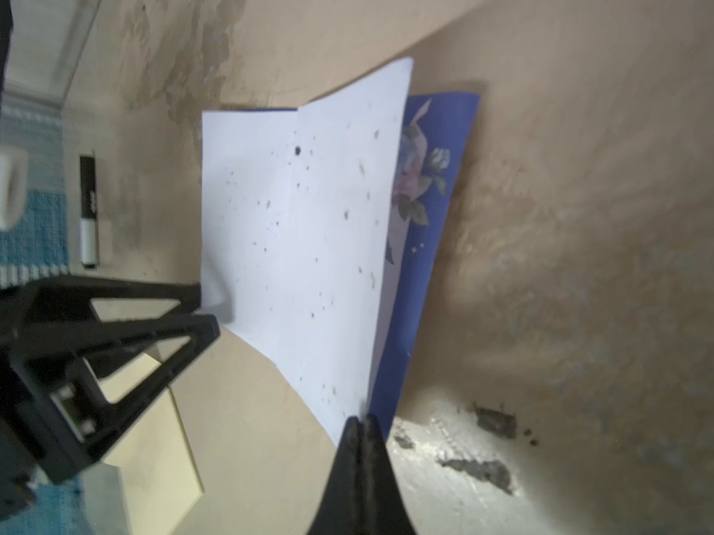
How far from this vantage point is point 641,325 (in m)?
0.075

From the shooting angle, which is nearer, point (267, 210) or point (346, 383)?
point (346, 383)

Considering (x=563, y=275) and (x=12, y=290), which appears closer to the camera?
(x=563, y=275)

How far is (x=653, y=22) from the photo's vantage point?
0.234 ft

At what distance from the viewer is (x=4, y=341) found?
0.130 meters

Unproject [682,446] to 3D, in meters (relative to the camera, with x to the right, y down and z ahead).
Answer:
(0.078, 0.040, 0.071)

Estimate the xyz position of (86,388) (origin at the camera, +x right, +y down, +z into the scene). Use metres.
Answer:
(-0.126, 0.053, 0.143)

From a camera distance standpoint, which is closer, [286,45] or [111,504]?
[286,45]

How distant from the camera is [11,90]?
57.2 cm

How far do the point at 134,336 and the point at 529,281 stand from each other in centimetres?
17.7

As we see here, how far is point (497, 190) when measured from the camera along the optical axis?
9.5 cm

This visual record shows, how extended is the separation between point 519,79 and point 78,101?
0.653 m

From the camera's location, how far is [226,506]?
0.214 meters

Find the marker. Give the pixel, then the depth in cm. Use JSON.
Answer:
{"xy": [89, 212], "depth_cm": 41.8}

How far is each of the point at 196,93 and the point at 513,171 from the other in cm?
23.0

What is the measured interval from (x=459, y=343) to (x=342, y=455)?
0.052m

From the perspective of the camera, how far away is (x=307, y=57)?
14.7 cm

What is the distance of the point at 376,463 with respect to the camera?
7.4cm
